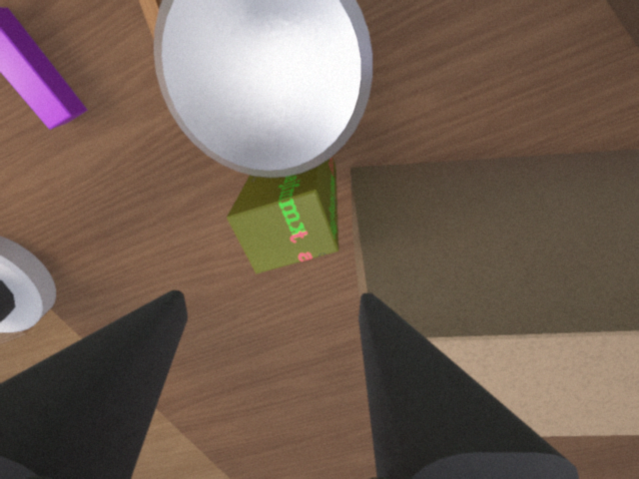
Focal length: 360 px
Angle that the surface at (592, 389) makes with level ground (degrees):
0
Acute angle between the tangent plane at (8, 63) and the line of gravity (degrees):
90
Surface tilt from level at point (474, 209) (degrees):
90
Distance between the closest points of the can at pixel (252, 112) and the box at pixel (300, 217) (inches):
0.4
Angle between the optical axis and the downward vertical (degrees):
30
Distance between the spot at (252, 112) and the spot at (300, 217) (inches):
1.8
